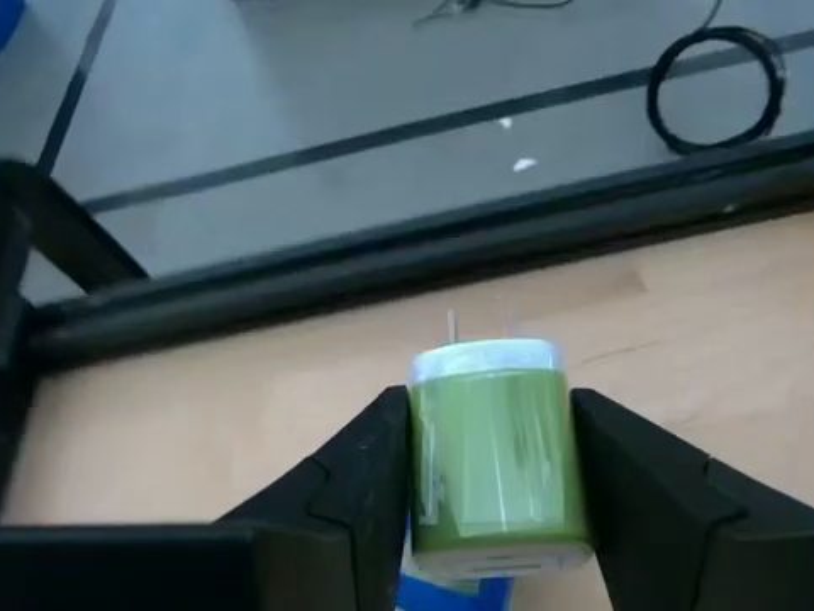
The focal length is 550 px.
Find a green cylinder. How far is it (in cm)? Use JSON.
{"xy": [497, 523], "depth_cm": 8.0}
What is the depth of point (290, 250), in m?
0.189
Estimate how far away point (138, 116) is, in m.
1.723
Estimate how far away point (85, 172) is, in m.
1.615
